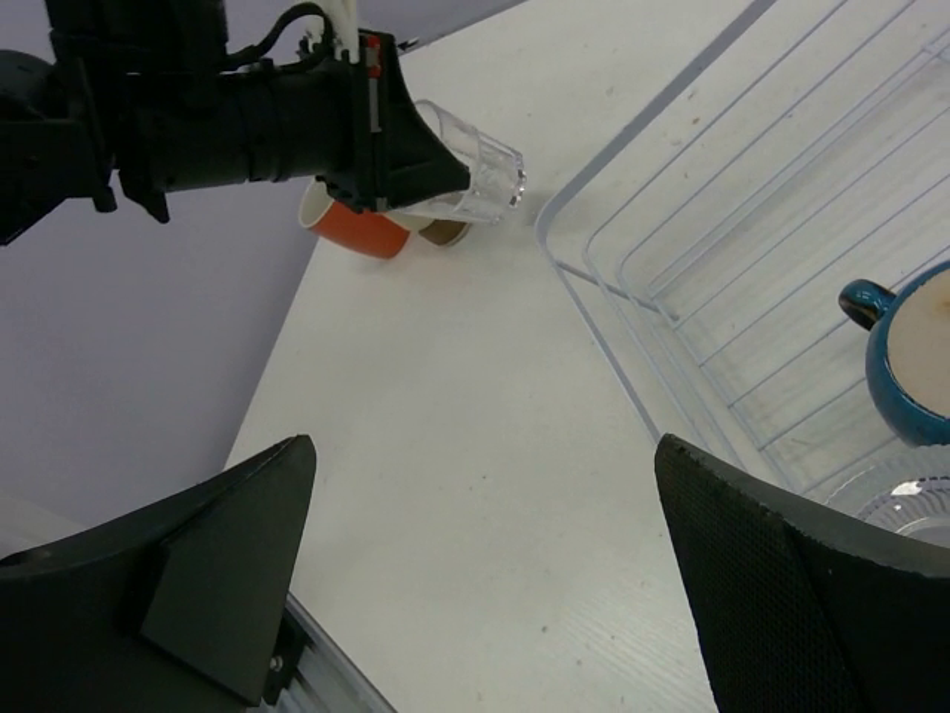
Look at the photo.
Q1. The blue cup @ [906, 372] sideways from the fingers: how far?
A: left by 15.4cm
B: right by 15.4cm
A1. B: right by 15.4cm

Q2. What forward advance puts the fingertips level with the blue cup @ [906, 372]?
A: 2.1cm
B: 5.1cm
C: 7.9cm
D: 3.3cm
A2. B: 5.1cm

